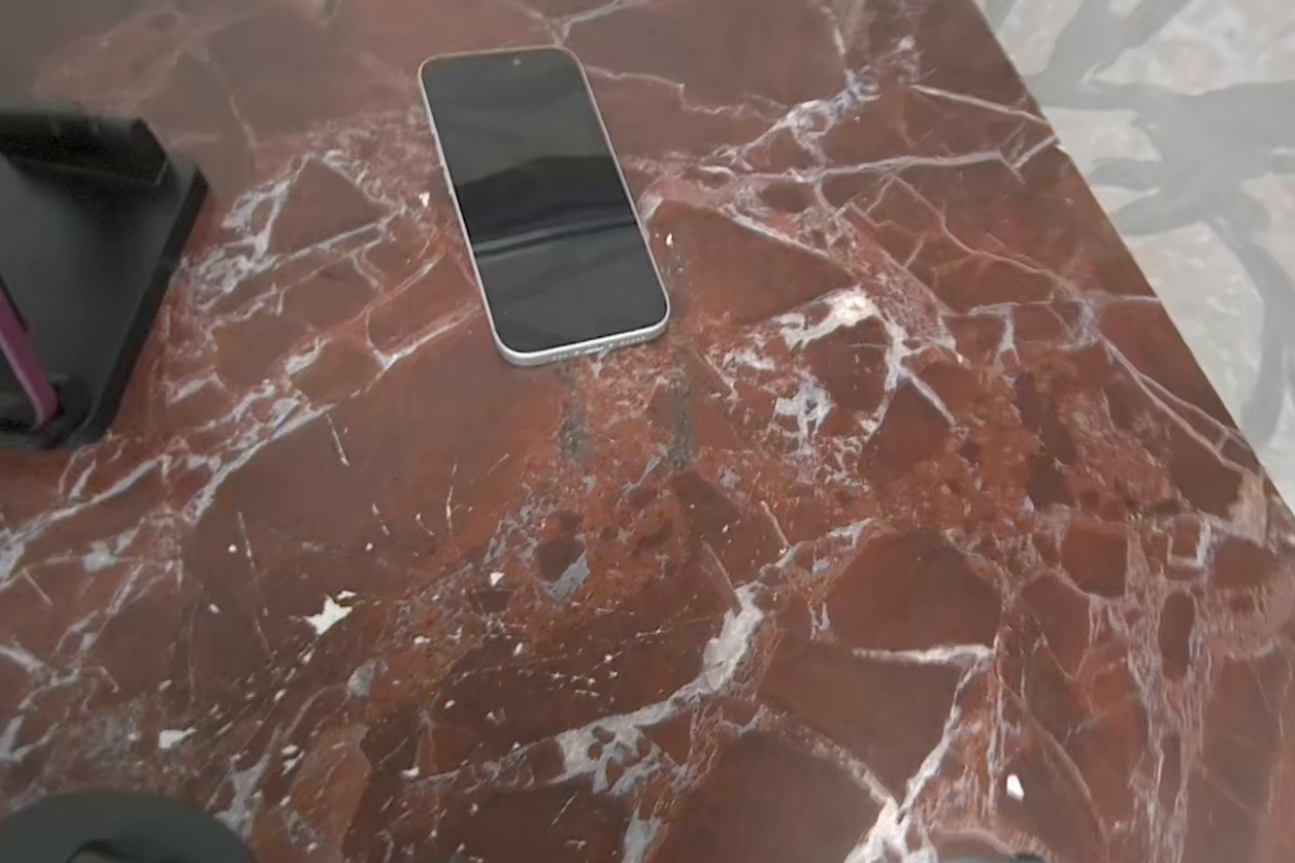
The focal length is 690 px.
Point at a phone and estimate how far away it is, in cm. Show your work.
Location: (569, 281)
Endpoints: (461, 223), (622, 173)
Apparent size = √((622 − 461)² + (223 − 173)²) = 169 px
True size ≈ 7.1 cm
Distance = focal length × true size / apparent size = 690 × 7.1 / 169 = 29.0 cm
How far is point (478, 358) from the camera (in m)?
0.270
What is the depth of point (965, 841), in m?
0.243
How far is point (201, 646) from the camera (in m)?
0.214
